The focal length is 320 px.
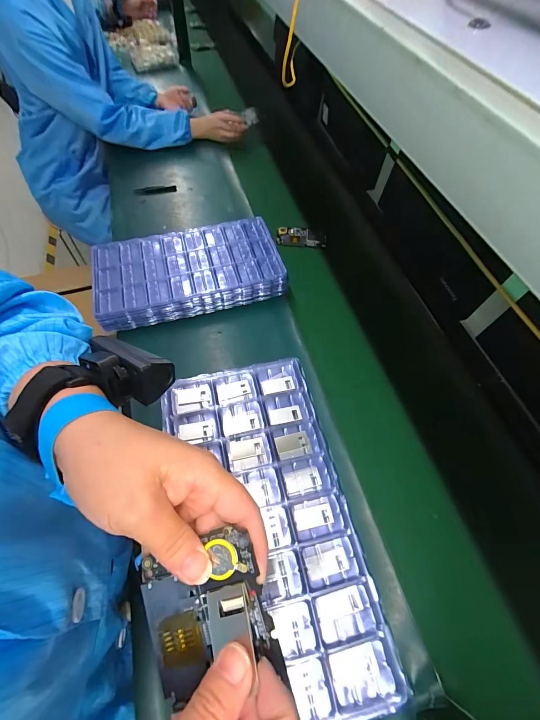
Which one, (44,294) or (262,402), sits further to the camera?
(262,402)

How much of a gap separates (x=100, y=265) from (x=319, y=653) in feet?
2.463

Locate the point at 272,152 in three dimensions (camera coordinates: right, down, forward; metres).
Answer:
(0.006, -0.648, 1.005)

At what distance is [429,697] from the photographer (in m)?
0.378

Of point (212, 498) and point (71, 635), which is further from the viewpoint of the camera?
point (71, 635)

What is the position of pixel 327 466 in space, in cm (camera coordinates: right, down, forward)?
(7.5, 13.9, 41.7)

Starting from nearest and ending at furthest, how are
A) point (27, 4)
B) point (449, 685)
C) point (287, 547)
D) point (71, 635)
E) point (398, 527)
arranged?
point (71, 635)
point (287, 547)
point (449, 685)
point (398, 527)
point (27, 4)

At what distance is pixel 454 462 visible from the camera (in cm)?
60.9

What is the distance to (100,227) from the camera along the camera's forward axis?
3.706 ft

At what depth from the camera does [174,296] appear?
64.3 cm

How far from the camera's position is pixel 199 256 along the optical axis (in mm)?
715

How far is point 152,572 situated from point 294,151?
1097mm

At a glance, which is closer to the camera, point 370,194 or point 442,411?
point 442,411

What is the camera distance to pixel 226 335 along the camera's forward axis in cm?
66.6

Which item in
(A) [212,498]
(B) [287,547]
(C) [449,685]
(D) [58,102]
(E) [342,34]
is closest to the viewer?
(A) [212,498]

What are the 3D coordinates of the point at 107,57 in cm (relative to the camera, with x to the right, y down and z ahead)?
(-54.8, -102.1, 108.2)

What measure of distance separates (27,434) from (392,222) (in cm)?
81.1

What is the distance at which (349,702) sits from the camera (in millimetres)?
307

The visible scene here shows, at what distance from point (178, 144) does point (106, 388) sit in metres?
1.082

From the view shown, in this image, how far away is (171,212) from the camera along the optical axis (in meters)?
0.865

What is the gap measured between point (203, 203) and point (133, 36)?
3.596 ft

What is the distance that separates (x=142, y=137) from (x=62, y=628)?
3.864 feet

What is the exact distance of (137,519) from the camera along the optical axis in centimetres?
15.7
